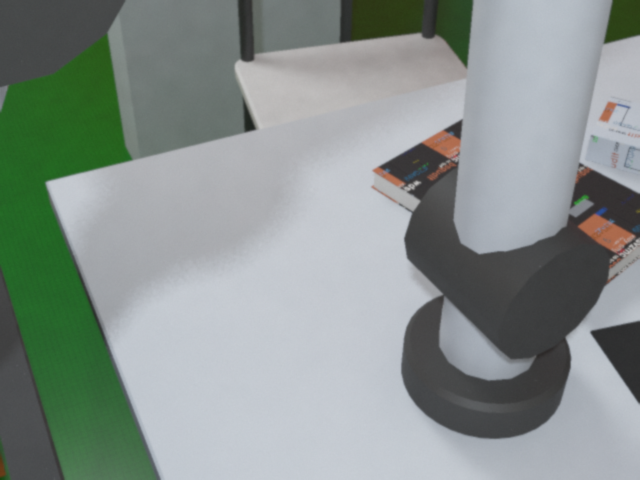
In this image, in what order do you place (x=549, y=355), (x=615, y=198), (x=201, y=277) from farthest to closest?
1. (x=615, y=198)
2. (x=201, y=277)
3. (x=549, y=355)

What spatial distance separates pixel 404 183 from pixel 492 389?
0.245 meters

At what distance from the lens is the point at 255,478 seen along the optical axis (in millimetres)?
569

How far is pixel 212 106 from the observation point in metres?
2.182

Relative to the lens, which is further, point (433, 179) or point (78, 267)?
point (433, 179)

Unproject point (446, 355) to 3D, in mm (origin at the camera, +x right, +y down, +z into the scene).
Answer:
(85, 77, 600)

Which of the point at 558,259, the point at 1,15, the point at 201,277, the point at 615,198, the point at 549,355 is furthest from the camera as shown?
the point at 615,198

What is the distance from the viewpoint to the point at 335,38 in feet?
7.275

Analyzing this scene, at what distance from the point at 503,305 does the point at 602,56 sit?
572 mm

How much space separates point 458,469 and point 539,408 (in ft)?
0.215

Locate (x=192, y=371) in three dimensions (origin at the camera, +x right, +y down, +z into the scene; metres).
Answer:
(-0.090, 0.093, 0.636)

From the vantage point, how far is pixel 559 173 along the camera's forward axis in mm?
481

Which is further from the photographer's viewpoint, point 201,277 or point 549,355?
point 201,277

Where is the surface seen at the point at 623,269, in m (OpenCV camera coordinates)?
(0.243, 0.024, 0.720)

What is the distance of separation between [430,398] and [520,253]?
133mm

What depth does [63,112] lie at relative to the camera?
2461 mm

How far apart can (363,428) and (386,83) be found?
119.0 centimetres

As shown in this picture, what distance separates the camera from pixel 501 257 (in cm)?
51.3

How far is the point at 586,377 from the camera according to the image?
635 mm

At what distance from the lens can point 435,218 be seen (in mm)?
551

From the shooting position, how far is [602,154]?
0.824 m

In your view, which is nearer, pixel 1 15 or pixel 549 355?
pixel 1 15

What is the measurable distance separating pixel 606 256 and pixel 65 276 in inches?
63.28
